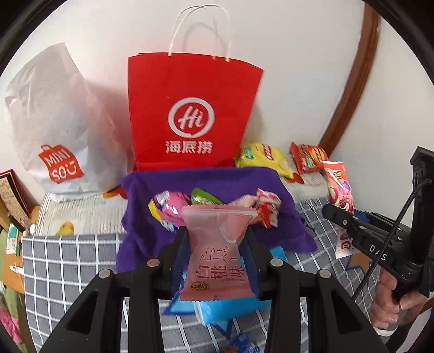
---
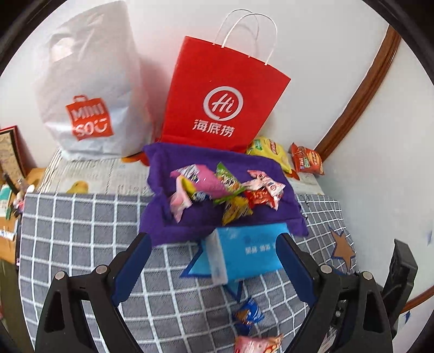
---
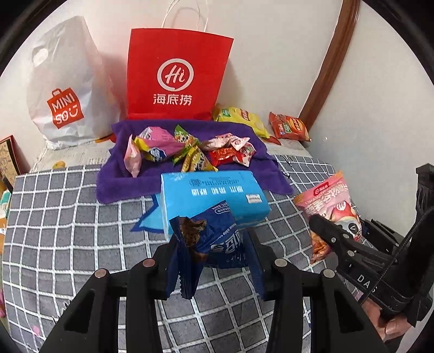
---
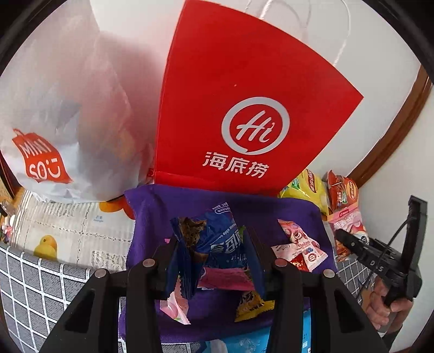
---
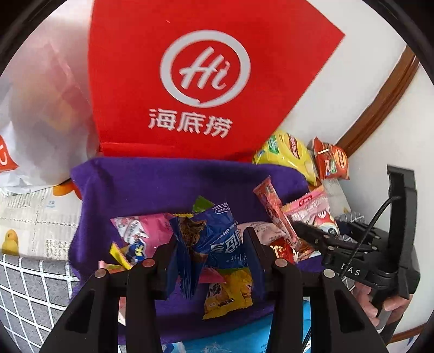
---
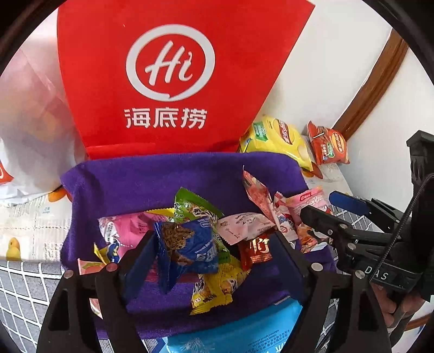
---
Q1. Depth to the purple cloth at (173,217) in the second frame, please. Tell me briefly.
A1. The purple cloth at (173,217) in the second frame sits about 28.5 centimetres away.

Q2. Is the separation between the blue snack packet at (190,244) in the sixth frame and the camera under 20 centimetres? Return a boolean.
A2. True

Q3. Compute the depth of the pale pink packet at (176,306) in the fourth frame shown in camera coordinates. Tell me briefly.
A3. Close to 12.6 centimetres.

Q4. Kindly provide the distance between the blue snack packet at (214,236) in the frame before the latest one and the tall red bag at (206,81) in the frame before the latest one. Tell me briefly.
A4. It comes to 13.8 centimetres.

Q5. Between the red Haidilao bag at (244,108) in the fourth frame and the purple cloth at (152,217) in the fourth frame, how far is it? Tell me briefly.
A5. The distance is about 17.6 centimetres.

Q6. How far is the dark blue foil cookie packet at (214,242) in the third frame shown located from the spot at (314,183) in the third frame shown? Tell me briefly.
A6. About 43.3 centimetres.

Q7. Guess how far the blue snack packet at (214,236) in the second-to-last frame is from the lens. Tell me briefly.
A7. I'd estimate 10.3 centimetres.

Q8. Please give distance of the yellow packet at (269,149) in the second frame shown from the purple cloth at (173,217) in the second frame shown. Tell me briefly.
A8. My estimate is 37.0 centimetres.

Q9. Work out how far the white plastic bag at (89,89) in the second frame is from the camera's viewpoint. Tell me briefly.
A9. The camera is 17.1 centimetres from the white plastic bag at (89,89) in the second frame.

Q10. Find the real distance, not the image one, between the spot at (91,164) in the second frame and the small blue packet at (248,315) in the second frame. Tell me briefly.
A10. Looks like 42.7 centimetres.

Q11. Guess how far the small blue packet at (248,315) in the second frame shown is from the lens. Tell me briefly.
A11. The depth is 21.1 centimetres.

